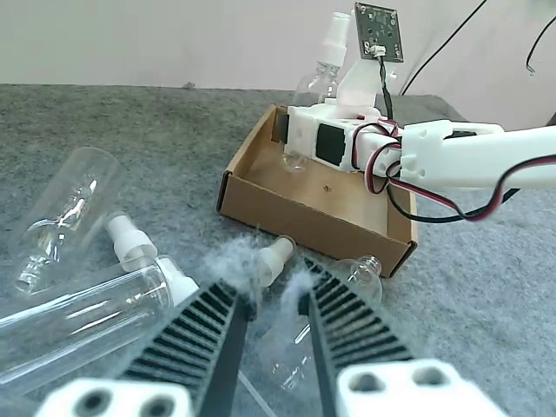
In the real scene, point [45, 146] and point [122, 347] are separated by 204 mm, point to point.
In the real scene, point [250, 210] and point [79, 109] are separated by 212 mm, point to point.
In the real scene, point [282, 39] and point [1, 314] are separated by 437 mm, point to point.
